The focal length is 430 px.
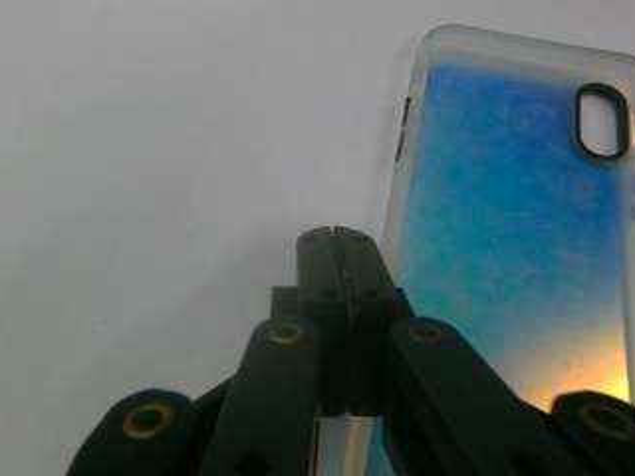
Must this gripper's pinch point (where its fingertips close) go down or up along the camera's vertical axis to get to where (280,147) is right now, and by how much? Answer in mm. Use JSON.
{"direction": "up", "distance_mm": 33}

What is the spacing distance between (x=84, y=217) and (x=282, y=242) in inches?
2.16

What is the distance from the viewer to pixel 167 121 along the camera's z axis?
5.03 inches

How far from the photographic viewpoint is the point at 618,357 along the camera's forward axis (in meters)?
0.099

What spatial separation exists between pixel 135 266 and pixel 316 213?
5.0 centimetres

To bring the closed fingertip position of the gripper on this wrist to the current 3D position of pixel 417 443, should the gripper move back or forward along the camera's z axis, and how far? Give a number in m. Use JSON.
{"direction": "back", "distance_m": 0.048}

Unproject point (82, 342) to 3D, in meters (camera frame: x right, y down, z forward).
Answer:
(-0.057, 0.025, 0.100)

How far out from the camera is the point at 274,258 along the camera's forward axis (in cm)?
11.4

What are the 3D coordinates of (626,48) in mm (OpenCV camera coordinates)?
(107, -66, 157)

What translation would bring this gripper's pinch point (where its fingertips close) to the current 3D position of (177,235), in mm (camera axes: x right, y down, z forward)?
(-41, -7, 1)

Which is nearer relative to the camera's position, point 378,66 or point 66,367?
point 66,367

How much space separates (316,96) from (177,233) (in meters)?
0.062

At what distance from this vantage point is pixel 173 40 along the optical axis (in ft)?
0.462

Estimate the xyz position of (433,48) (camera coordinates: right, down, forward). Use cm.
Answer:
(3.9, -6.5, 14.9)

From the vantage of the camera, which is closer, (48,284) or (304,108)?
(48,284)

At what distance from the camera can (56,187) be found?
116 millimetres

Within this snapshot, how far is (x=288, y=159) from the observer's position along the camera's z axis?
0.415ft

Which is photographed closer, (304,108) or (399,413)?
(399,413)

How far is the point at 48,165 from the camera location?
11.8 cm

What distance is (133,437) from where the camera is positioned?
5.5 cm

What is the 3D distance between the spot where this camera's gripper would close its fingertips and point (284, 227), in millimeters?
16

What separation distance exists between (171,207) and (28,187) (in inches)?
1.62

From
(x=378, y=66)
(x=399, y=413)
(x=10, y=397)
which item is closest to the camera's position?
(x=399, y=413)

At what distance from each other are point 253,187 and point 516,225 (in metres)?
0.070

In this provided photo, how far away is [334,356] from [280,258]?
0.147 ft

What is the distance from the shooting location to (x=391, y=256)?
4.10 inches

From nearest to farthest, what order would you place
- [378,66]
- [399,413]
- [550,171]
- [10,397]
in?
[399,413] < [10,397] < [550,171] < [378,66]
